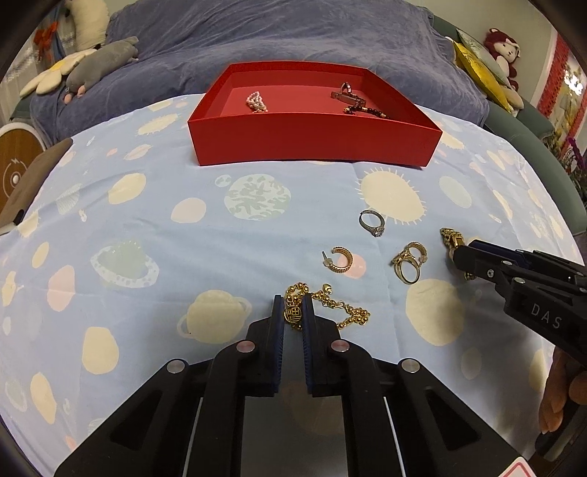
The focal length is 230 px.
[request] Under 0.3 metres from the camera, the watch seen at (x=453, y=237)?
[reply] yes
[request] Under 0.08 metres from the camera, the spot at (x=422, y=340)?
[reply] no
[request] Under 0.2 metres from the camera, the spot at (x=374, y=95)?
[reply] no
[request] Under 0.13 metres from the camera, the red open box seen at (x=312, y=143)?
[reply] no
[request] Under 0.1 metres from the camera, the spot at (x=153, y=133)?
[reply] no
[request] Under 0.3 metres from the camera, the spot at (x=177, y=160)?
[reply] yes
